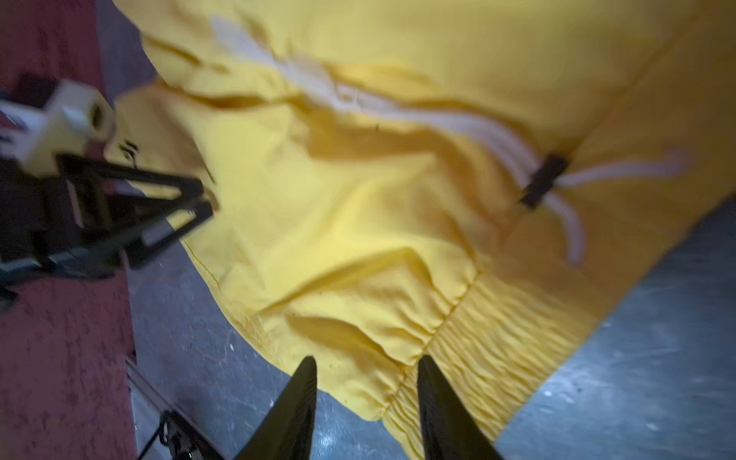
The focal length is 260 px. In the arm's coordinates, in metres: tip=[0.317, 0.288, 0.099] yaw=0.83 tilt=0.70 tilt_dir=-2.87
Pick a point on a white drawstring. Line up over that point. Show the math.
White drawstring: at (308, 75)
Going straight down, the gripper lands at: (424, 309)
Gap right in the image ≈ -0.079 m
Gap up in the image ≈ 0.130 m
Image right, in the arm's axes = (cos(yaw), sin(yaw)) = (cos(0.83), sin(0.83)) = (0.675, 0.738)
Image up, in the arm's axes = (-sin(yaw), cos(yaw)) = (-0.738, 0.675)
Move = gap right × image right + gap up × image up = -0.079 × (0.675, 0.738) + 0.130 × (-0.738, 0.675) = (-0.149, 0.029) m
New position = tip + move = (0.317, 0.288) + (-0.149, 0.029) = (0.168, 0.317) m
Distance to move = √((-0.149)² + 0.029²) = 0.152 m
Lined up to begin with (within 0.02 m)? 0.152 ≥ 0.02, so no
